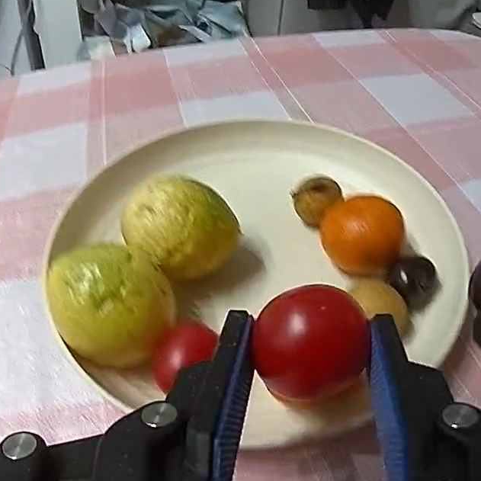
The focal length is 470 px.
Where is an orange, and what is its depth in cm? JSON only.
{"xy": [363, 234], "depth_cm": 25.0}
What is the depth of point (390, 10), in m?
1.343
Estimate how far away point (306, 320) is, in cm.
12.0
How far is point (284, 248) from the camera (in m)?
0.285
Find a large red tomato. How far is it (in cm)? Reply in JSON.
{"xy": [312, 341], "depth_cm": 11.8}
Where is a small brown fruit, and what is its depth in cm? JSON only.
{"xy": [317, 198], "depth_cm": 28.4}
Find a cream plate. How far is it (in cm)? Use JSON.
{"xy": [247, 154], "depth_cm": 34.1}
